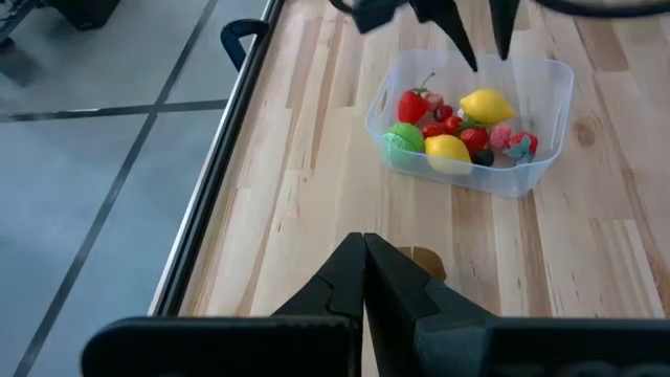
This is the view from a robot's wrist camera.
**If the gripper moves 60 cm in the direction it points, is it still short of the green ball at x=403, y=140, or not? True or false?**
false

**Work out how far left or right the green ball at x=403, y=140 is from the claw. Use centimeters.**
The left/right gap between the gripper fingers and the green ball at x=403, y=140 measures 6.8 cm right.

